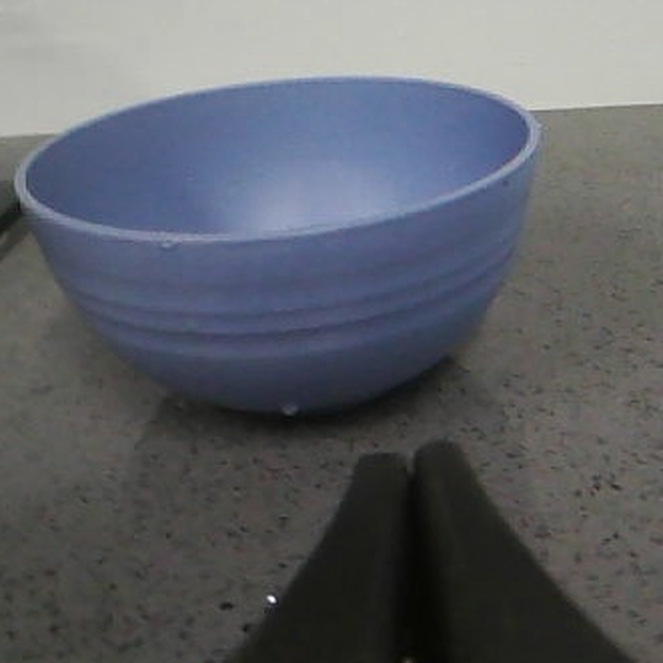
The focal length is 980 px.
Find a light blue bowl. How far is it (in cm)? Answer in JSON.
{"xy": [289, 245], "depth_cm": 22.0}
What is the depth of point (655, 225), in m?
0.406
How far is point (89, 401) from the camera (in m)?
0.303
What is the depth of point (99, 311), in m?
0.249
